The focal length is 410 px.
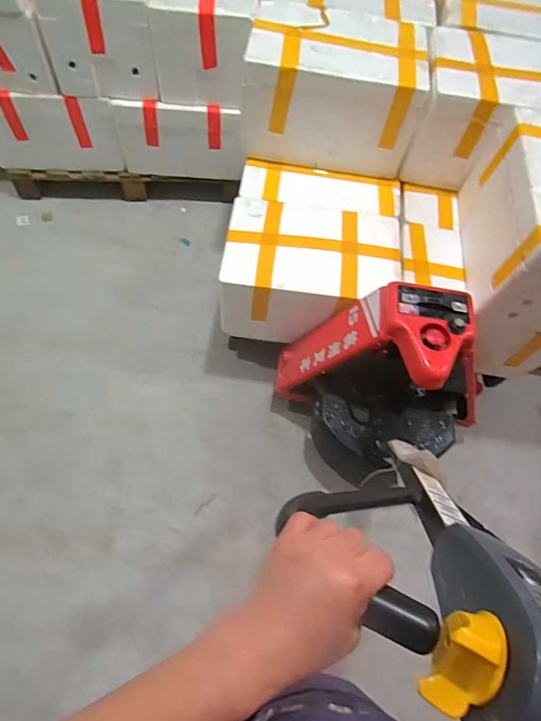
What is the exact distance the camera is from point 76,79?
1.500 metres

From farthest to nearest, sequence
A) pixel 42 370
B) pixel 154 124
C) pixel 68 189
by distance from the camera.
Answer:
pixel 68 189
pixel 154 124
pixel 42 370

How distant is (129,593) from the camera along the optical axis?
118.2 cm

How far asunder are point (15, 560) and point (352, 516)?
3.442 feet

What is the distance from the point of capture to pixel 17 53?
1.416m

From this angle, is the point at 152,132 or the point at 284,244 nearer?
the point at 284,244

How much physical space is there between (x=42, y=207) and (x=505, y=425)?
2.154 m

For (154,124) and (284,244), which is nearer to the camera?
(284,244)

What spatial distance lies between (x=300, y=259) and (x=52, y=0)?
1.126 metres

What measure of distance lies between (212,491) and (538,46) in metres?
1.728

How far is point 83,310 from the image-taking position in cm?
159.4

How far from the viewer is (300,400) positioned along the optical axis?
1390 mm

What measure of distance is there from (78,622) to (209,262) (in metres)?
1.375

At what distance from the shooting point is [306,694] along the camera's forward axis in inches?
15.16

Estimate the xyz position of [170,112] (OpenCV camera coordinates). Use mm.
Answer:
(-387, -954, 1618)

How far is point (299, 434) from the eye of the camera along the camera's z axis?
4.788ft

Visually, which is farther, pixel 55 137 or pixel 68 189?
pixel 68 189

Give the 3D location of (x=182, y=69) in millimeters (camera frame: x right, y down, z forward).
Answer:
(-319, -1042, 1514)

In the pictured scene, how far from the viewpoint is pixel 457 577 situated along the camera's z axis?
0.379 m

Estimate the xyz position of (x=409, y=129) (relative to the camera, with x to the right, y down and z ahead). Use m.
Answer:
(0.428, -0.711, 1.311)

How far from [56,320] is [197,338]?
0.560m

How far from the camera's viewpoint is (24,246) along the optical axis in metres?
1.798

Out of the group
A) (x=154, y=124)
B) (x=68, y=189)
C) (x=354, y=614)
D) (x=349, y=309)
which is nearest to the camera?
(x=354, y=614)
